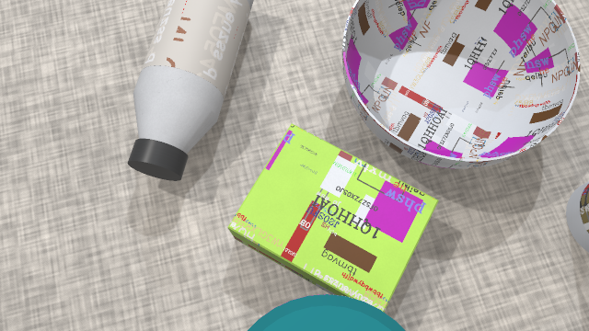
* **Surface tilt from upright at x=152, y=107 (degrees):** 61°
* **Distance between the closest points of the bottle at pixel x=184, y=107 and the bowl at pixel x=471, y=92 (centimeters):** 6.3 centimetres
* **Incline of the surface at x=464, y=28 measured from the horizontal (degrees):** 47°
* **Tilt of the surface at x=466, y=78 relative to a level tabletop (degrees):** 0°
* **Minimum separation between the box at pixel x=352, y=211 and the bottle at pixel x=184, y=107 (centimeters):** 3.9 centimetres
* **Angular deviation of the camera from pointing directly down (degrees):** 18°
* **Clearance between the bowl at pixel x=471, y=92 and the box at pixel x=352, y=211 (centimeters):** 1.4 centimetres
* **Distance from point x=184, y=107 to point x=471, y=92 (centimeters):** 17.7 centimetres
